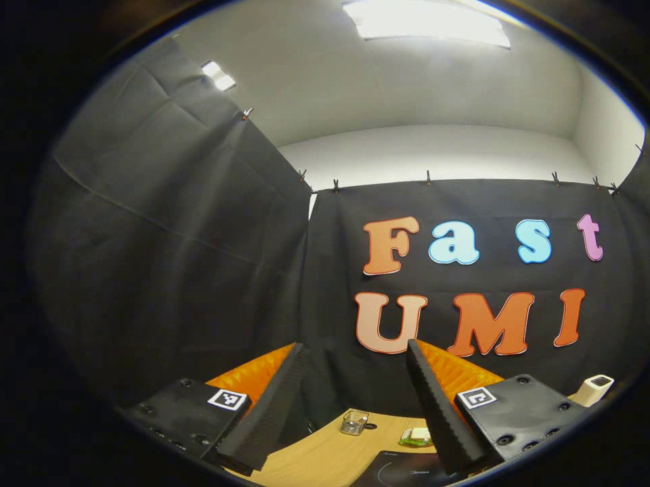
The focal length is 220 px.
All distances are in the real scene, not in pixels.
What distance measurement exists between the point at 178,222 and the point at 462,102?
226.3 centimetres

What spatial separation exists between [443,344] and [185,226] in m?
0.941

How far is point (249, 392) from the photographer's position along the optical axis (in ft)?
0.252

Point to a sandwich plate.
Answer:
(416, 437)

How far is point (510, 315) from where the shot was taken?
1.656ft

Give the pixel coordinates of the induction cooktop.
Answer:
(402, 471)

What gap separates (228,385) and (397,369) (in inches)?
31.67

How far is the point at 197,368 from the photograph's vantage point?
446 millimetres

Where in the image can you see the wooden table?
(324,456)

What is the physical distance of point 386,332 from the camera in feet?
2.413

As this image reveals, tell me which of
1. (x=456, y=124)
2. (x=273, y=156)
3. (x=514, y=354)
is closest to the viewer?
(x=514, y=354)

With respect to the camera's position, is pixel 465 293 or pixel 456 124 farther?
pixel 456 124

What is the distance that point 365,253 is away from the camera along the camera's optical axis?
34.94 inches

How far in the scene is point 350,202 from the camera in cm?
102.8

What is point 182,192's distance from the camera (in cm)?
49.7

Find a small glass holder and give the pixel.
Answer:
(355, 421)

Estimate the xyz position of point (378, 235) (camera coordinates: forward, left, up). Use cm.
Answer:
(89.0, -22.5, 4.1)

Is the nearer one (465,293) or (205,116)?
(205,116)

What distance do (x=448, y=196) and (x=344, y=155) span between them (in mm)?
1384

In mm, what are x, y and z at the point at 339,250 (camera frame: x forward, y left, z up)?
(962, -65, -37)

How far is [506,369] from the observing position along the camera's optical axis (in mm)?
420
